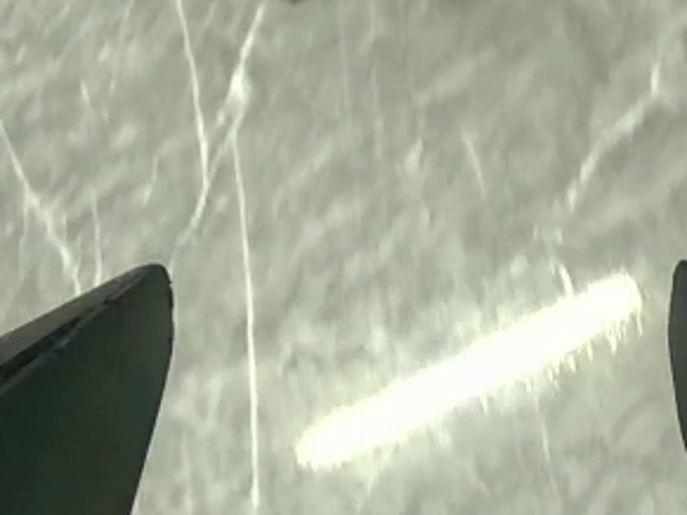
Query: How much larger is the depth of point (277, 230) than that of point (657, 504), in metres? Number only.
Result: 0.100
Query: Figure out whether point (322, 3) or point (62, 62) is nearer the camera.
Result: point (322, 3)
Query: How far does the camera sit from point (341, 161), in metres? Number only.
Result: 0.410
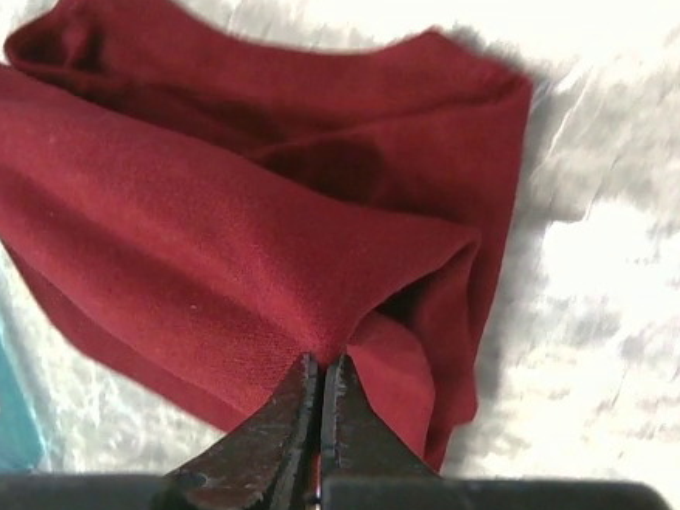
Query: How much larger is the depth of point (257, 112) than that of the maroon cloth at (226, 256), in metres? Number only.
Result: 0.078
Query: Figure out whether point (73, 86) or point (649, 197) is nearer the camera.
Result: point (649, 197)
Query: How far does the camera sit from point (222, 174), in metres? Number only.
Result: 0.186
